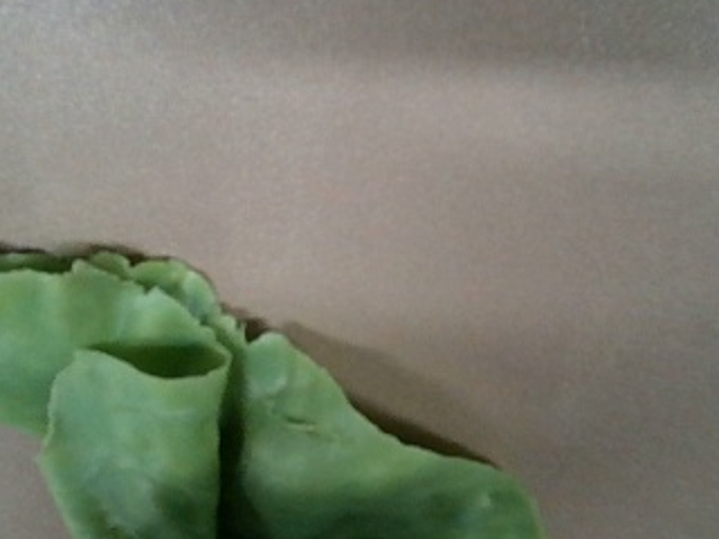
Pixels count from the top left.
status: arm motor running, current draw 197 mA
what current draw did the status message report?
it reported a current draw of 197 mA.
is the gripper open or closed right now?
can't tell, since no gripper fingers are clearly visible in the photo.
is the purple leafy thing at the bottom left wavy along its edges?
it's green, not purple
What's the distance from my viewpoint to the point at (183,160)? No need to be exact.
0.13 m
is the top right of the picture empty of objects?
yes, there's only the plain surface there.
